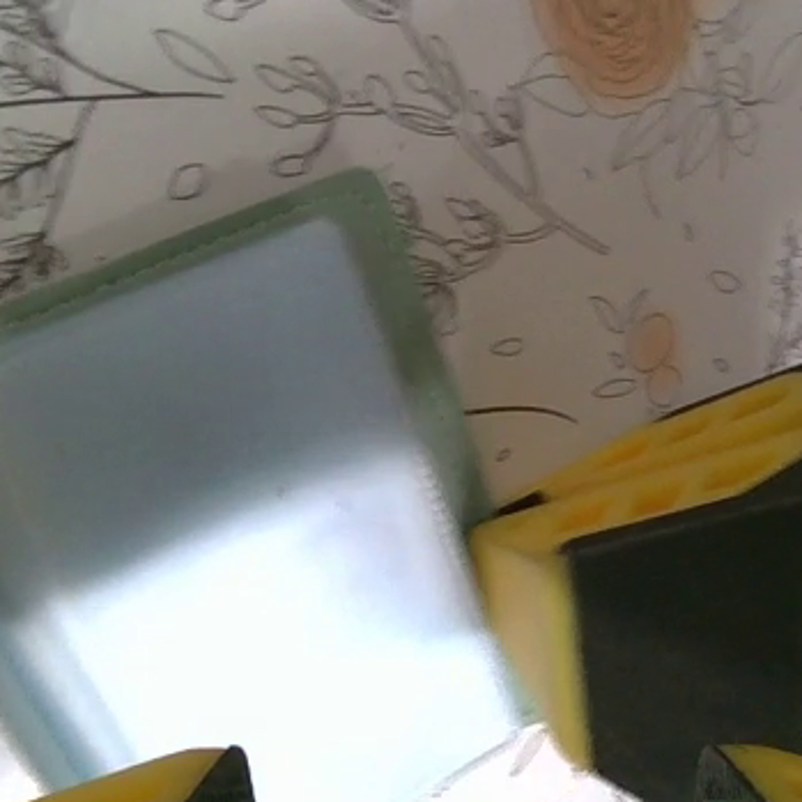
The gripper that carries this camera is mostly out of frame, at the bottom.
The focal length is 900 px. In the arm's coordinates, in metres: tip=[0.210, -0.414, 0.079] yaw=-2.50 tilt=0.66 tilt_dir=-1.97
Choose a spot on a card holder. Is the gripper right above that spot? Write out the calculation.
Card holder: at (178, 492)
Where the gripper would land: (272, 642)
Error right in the image ≈ -0.014 m
Error up in the image ≈ 0.025 m
Image right, in the arm's axes = (cos(yaw), sin(yaw)) = (cos(-2.50), sin(-2.50)) = (-0.801, -0.598)
Image up, in the arm's axes = (-sin(yaw), cos(yaw)) = (0.598, -0.801)
Move = error right * image right + error up * image up = -0.014 * (-0.801, -0.598) + 0.025 * (0.598, -0.801) = (0.026, -0.012) m
Goal = tip + move = (0.210, -0.414) + (0.026, -0.012) = (0.236, -0.426) m
Distance to move = sqrt(0.026^2 + (-0.012)^2) = 0.029 m
Lined up (within 0.02 m)? 0.029 >= 0.02, so no
